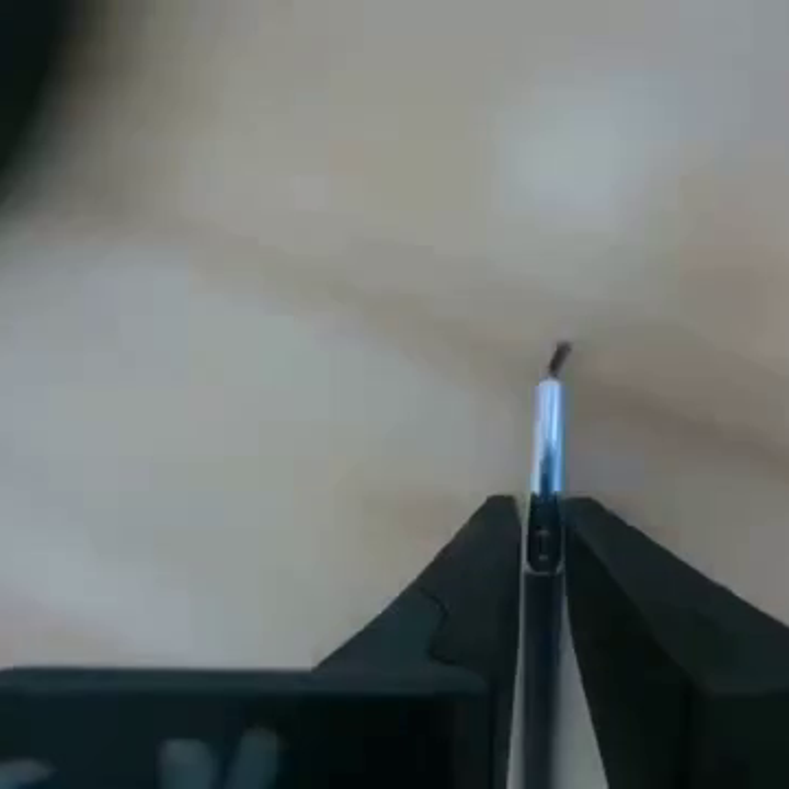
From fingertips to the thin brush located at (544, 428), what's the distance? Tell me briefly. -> From the fingertips, the distance to the thin brush located at (544, 428) comes to 0.6 inches.
